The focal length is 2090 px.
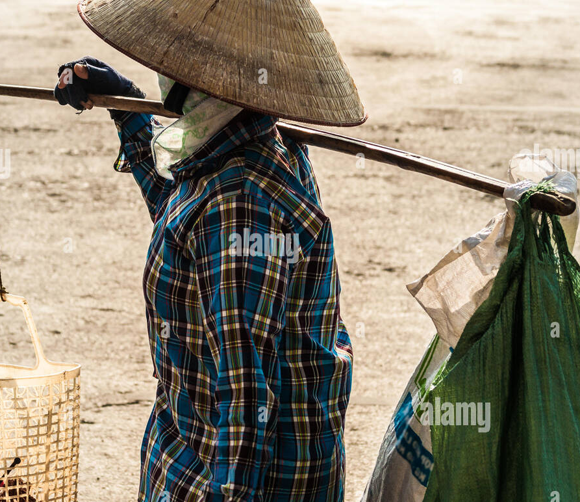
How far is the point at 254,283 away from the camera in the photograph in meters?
3.96

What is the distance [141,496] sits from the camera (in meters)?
4.58

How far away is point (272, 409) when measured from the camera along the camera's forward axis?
4.05 m

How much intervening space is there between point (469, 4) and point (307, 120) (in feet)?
87.8

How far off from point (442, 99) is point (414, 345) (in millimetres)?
9663

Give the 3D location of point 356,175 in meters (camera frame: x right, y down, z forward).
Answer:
(0.49, -0.55, 15.37)

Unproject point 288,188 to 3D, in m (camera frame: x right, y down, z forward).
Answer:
(0.00, -0.12, 4.21)

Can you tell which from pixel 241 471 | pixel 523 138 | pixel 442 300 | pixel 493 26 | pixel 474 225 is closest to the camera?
pixel 241 471

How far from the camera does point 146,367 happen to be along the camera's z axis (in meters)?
9.68

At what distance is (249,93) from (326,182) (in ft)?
35.4

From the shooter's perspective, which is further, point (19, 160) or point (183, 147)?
point (19, 160)

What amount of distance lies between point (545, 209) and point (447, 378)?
16.9 inches

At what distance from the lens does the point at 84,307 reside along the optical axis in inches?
428

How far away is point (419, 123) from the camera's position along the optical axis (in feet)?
59.1

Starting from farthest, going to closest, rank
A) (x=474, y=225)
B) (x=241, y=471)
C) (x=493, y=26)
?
1. (x=493, y=26)
2. (x=474, y=225)
3. (x=241, y=471)

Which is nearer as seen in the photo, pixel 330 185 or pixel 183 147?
pixel 183 147

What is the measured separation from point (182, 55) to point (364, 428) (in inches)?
183

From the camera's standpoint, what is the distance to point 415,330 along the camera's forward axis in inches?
420

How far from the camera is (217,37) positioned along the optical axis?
4.34m

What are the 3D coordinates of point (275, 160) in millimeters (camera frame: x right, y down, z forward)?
(-30, -183, 4264)

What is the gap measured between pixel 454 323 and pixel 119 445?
366 cm

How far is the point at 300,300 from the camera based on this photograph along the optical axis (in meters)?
4.34

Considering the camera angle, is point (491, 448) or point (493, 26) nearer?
point (491, 448)
